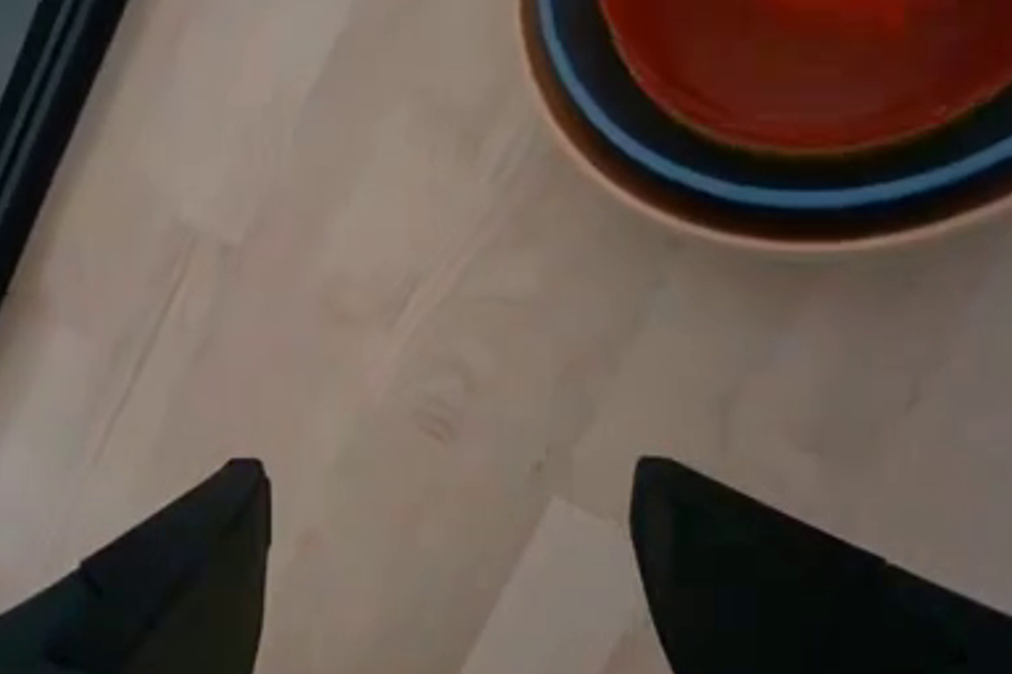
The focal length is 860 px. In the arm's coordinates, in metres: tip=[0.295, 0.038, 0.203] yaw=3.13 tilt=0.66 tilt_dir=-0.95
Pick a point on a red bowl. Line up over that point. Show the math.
Red bowl: at (852, 3)
Spot straight below the gripper: (661, 498)
Offset right in the image ≈ 0.068 m
Offset up in the image ≈ 0.146 m
Image right, in the arm's axes = (cos(yaw), sin(yaw)) = (cos(3.13), sin(3.13)) = (-1.000, 0.012)
Image up, in the arm's axes = (-sin(yaw), cos(yaw)) = (-0.012, -1.000)
Move = offset right × image right + offset up × image up = 0.068 × (-1.000, 0.012) + 0.146 × (-0.012, -1.000) = (-0.070, -0.145) m
Target = tip + move = (0.295, 0.038) + (-0.070, -0.145) = (0.225, -0.107) m
Distance to move = √((-0.070)² + (-0.145)²) = 0.161 m
Lined up already (within 0.02 m)? 0.161 ≥ 0.02, so no
